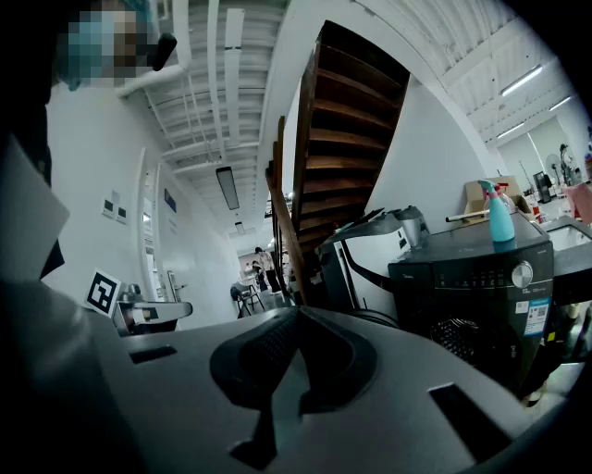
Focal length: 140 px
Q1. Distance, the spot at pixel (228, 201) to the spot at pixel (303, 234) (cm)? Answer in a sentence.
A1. The distance of the spot at pixel (228, 201) from the spot at pixel (303, 234) is about 146.7 centimetres.

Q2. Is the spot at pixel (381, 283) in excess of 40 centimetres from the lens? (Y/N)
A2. Y

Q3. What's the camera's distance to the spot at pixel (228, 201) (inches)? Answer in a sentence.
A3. The camera is separated from the spot at pixel (228, 201) by 90.1 inches.

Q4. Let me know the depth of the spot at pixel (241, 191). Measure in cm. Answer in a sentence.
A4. The spot at pixel (241, 191) is at a depth of 265.9 centimetres.

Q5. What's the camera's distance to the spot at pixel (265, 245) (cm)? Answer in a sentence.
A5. The distance from the camera to the spot at pixel (265, 245) is 451.7 centimetres.

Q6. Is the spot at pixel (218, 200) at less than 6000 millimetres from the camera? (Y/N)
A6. Y

